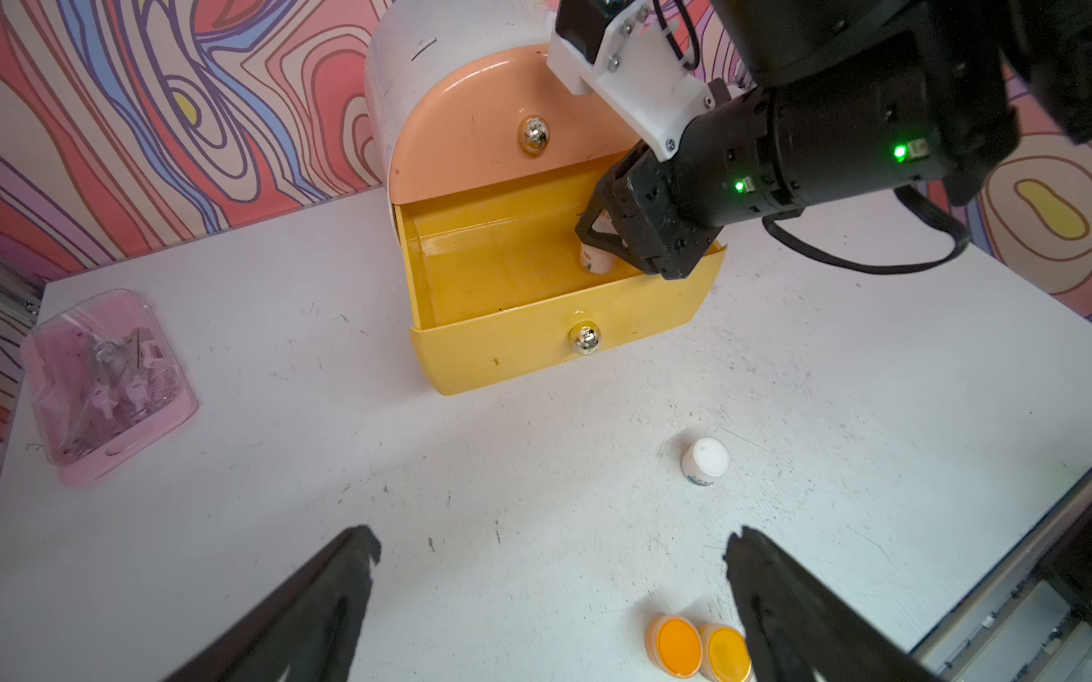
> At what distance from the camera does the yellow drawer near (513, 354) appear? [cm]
Looks like 27.2 centimeters.
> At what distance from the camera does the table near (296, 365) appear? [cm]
Looks like 40.8 centimeters.
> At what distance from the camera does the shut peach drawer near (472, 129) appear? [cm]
Looks like 26.2 centimeters.
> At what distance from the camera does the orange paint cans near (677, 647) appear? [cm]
Looks like 26.3 centimeters.
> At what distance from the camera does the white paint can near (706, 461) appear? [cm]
Looks like 32.8 centimeters.
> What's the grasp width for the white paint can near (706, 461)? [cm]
About 4.0 centimeters.
